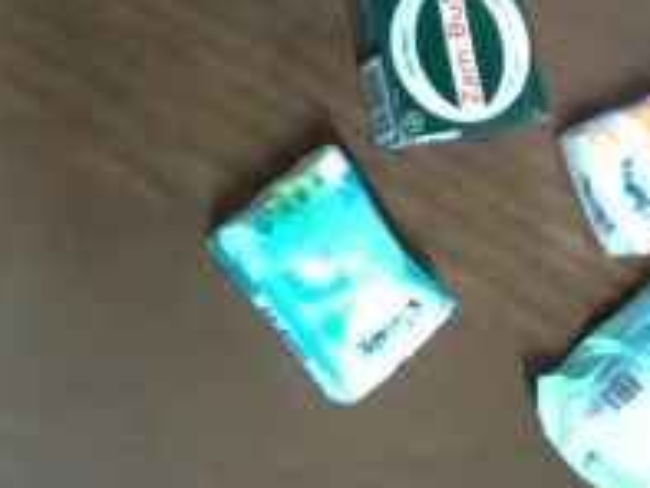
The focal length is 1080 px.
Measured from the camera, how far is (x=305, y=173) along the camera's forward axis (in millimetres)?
361

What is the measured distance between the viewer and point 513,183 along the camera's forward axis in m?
0.422

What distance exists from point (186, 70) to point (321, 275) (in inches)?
3.51

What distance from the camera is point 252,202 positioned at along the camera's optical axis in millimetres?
383

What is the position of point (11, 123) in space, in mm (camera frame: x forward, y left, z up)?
(356, 105, 40)

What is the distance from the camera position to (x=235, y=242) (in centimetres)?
35.4

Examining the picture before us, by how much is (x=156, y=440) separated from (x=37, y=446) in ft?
0.129

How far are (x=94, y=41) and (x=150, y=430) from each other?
13.5 centimetres

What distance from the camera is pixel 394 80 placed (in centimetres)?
38.3

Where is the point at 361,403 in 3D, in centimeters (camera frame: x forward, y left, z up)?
(39.0, -1.3, -5.8)

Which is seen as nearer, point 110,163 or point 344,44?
point 110,163

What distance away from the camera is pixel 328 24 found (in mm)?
401

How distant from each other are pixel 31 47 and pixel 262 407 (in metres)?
0.146

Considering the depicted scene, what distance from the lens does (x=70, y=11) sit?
0.367 m

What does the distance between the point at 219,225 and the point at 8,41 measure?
0.094m

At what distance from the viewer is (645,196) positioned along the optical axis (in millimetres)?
410

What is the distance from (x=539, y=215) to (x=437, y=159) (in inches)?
1.92

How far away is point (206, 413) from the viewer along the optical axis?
14.54 inches

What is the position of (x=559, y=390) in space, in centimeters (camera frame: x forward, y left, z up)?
(40.1, -8.7, -5.5)
